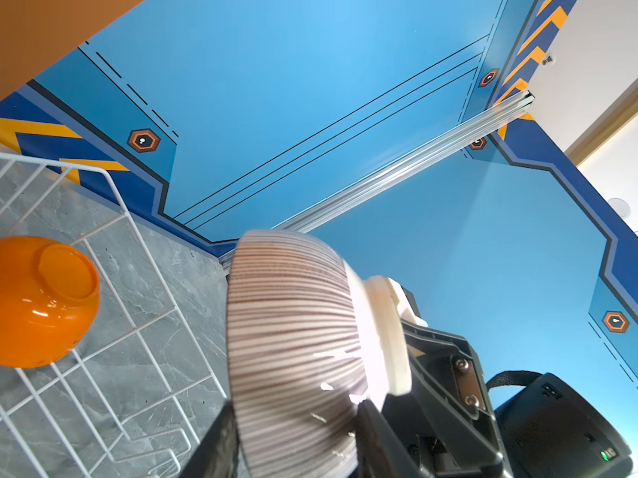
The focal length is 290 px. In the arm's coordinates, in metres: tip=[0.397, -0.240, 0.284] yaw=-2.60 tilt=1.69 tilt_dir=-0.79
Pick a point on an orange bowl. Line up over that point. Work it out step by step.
Orange bowl: pixel (16, 288)
Where the gripper would land: left of the image
Offset right in the image ≈ -0.101 m, ignoring height (the point only appears right of the landing spot because of the viewpoint)
Offset up in the image ≈ 0.141 m
Image right, in the arm's axes = (cos(yaw), sin(yaw)) = (cos(-2.60), sin(-2.60)) = (-0.857, -0.516)
Image up, in the arm's axes = (-sin(yaw), cos(yaw)) = (0.516, -0.857)
Move = offset right × image right + offset up × image up = -0.101 × (-0.857, -0.516) + 0.141 × (0.516, -0.857) = (0.159, -0.069) m
Goal = tip + move = (0.397, -0.240) + (0.159, -0.069) = (0.556, -0.309) m
Length of the move = √(0.159² + (-0.069)²) = 0.173 m
Lined up to begin with (within 0.02 m)? 0.173 ≥ 0.02, so no
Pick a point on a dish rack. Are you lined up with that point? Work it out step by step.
Dish rack: pixel (136, 445)
Where the gripper would land: left of the image
Offset right in the image ≈ 0.097 m
Offset up in the image ≈ 0.212 m
Image right, in the arm's axes = (cos(yaw), sin(yaw)) = (cos(-2.60), sin(-2.60)) = (-0.857, -0.516)
Image up, in the arm's axes = (-sin(yaw), cos(yaw)) = (0.516, -0.857)
Move = offset right × image right + offset up × image up = 0.097 × (-0.857, -0.516) + 0.212 × (0.516, -0.857) = (0.026, -0.232) m
Goal = tip + move = (0.397, -0.240) + (0.026, -0.232) = (0.423, -0.472) m
Length of the move = √(0.026² + (-0.232)²) = 0.233 m
Lined up (within 0.02 m)? 0.233 ≥ 0.02, so no
